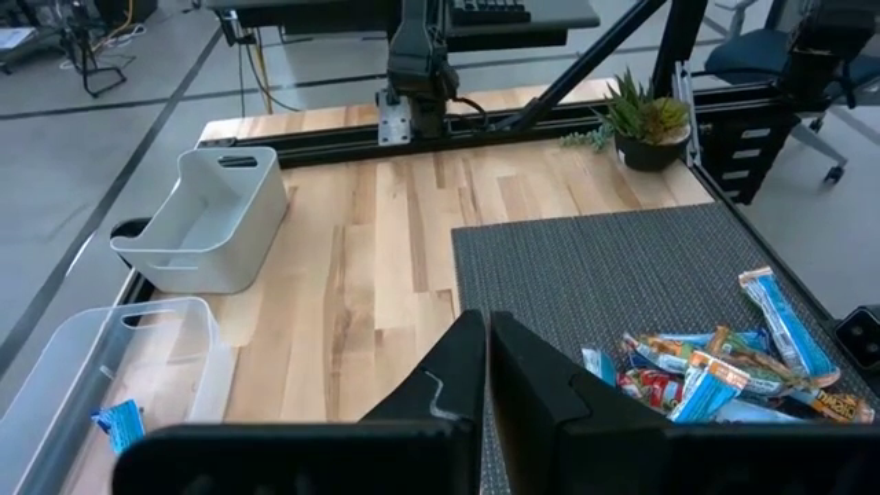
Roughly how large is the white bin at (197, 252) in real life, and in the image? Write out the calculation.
True size ≈ 22.1 cm
Opposite edges: (159, 288), (273, 149)
Size in the image = sqrt((273 - 159)^2 + (288 - 149)^2) = 180 px
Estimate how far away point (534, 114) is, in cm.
68.3
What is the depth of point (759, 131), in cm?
72.4
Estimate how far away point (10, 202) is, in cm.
210.3
